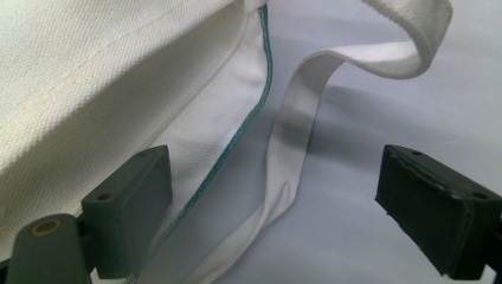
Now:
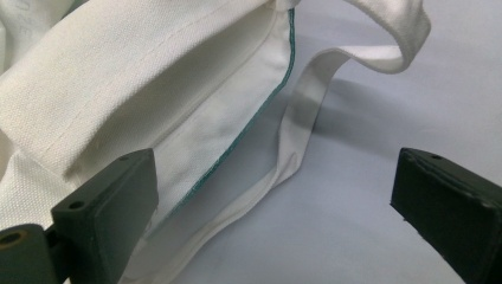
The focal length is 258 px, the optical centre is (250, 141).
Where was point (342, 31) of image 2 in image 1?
[333, 30]
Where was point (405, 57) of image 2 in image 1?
[423, 55]
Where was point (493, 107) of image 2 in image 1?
out of view
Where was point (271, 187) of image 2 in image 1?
[262, 226]
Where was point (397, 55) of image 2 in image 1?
[406, 53]
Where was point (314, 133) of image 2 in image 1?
[309, 154]
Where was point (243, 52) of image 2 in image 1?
[209, 66]
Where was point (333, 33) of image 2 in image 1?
[322, 34]
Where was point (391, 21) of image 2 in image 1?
[400, 9]
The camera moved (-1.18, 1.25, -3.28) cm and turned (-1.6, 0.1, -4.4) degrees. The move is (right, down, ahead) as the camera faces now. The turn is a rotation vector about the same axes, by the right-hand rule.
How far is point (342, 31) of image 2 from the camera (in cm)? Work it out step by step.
Match in image 1: (333, 30)
Lens distortion: small
With the camera's turn undone = (333, 30) rotated by (1.6, -0.1, 4.4) degrees = (342, 28)
Disparity in y = 28 - 31 = -3 px, too small to triangulate
Depth ≈ 22.2 cm
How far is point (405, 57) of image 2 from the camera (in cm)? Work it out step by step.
Match in image 1: (423, 55)
Lens distortion: small
With the camera's turn undone = (423, 55) rotated by (1.6, -0.1, 4.4) degrees = (430, 61)
Disparity in x = 430 - 405 = 25 px
Pixels from centre = 430 - 250 = 180 px
Depth = (focal length × move right - pixels from centre × move ahead) / disparity = (258 × (-1.18) - 180 × (-3.28)) / 25 = (-304.44 - (-590.4)) / 25 = 285.96 / 25 = 11.4 cm
